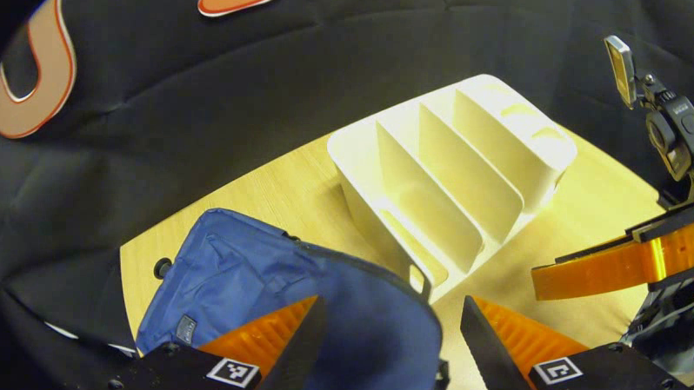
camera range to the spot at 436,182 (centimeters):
32.4
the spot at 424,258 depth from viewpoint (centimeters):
42.5
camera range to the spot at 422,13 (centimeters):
46.3
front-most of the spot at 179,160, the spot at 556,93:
spot at 179,160
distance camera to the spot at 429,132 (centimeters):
42.4
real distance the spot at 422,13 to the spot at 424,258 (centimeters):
56.5
